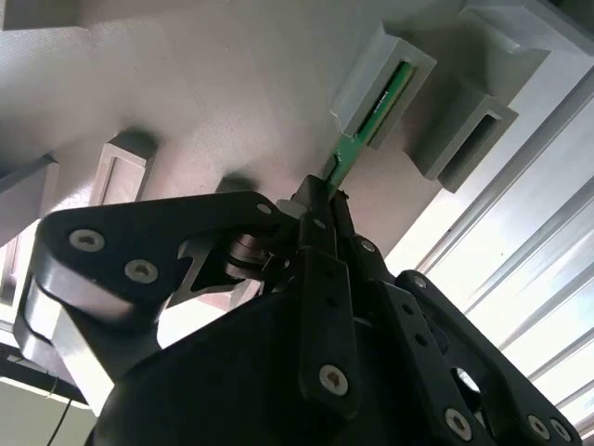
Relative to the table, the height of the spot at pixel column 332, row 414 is 0.117 m.
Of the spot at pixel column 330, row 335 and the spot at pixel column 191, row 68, the spot at pixel column 191, row 68 is lower.
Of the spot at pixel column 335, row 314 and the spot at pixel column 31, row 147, the spot at pixel column 31, row 147 is lower.
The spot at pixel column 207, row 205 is 0.059 m above the table.
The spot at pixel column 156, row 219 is 0.074 m above the table.
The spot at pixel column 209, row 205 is 0.058 m above the table.
